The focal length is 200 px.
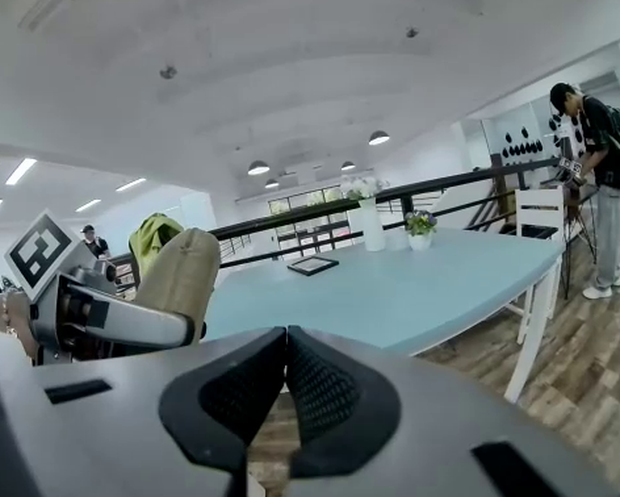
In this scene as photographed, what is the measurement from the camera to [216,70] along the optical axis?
2.262 meters

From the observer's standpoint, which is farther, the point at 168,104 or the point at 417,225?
the point at 168,104

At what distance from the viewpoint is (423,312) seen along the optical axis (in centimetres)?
39.1

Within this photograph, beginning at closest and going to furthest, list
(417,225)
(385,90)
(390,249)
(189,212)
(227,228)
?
(417,225) < (390,249) < (227,228) < (385,90) < (189,212)

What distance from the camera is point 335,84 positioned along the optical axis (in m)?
3.378

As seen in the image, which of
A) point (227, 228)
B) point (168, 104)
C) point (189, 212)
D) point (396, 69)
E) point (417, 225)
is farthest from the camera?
point (189, 212)

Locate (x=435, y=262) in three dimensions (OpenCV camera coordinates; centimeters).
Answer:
(41.8, 5.2, 61.5)

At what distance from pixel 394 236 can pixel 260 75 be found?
368.0cm

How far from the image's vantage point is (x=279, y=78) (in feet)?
9.538

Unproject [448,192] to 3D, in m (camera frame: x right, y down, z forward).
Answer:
(2.273, -0.855, 2.844)

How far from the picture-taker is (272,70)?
105.30 inches

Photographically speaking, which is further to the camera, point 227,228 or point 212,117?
point 212,117

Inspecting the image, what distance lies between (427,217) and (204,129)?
476.5 cm

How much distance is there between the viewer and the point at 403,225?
51.04 inches

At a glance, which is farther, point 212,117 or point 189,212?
point 189,212

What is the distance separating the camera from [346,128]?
498.9cm

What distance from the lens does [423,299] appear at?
43.7 centimetres

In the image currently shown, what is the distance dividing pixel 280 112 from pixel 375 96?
230.3cm

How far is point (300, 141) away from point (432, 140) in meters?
3.540

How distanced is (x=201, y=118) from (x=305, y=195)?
4330 millimetres

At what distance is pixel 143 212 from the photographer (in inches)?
165.73

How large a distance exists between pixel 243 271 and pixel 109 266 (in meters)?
0.900

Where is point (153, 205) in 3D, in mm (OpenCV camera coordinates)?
(-4210, -1080, 4310)
